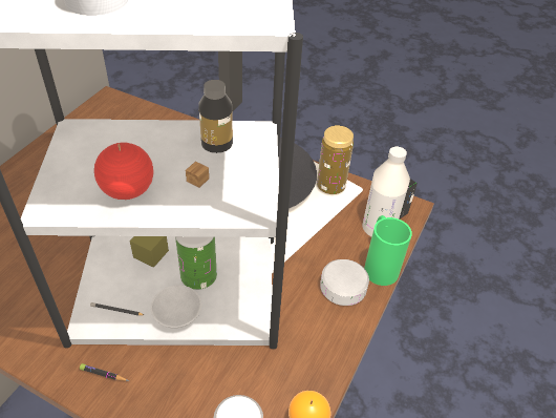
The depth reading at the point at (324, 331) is 973 mm.
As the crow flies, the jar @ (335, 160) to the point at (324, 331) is 351 mm.
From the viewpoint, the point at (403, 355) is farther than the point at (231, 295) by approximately 722 mm.
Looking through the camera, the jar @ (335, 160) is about 1138 mm away.
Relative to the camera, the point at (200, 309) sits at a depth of 947 mm.
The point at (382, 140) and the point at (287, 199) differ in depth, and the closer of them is the point at (287, 199).
